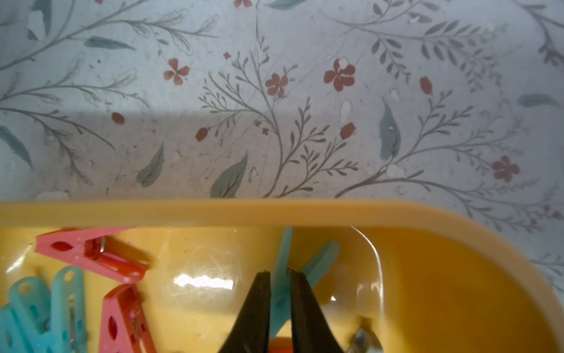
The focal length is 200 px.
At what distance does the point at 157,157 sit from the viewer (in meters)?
0.115

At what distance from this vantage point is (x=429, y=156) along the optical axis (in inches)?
4.42

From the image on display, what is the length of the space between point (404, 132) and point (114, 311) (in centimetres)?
18.0

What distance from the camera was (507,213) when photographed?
11.2 cm

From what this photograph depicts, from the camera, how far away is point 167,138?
4.51 inches

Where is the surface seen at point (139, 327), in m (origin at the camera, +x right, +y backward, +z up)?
(-0.078, -0.109, -0.080)

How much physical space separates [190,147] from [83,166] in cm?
6.5

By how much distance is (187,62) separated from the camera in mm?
114

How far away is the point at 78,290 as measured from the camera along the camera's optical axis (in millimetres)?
111

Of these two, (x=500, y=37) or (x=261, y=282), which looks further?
(x=500, y=37)

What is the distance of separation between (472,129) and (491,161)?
0.067 feet

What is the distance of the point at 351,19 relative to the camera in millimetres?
111

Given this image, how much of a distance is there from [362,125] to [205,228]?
0.105 metres

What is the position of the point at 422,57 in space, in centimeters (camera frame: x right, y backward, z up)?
(8.1, -11.1, 6.1)

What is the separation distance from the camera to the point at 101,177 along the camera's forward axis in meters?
0.116

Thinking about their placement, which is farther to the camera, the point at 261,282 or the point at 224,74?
the point at 224,74
